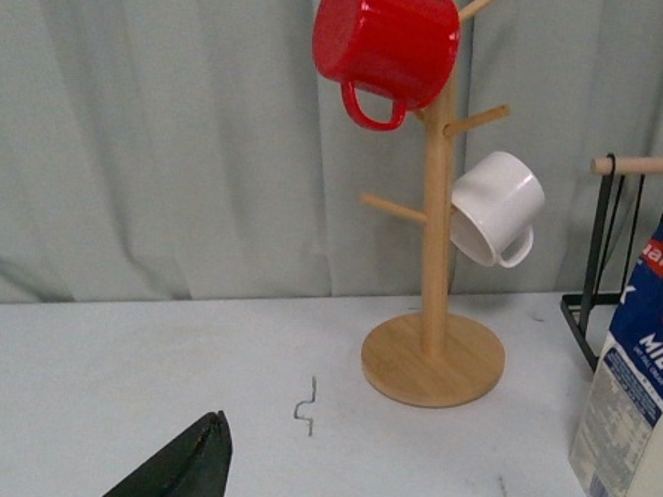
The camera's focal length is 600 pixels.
What is the forward (approach-axis) distance from the jaw tips to the cup seen at column 498, row 198 in millimetres? No need to be exact. -> 349
How far is the cup seen at column 498, row 198 laterally from where the fingertips are in millimetres? No need to be exact. -> 61 right
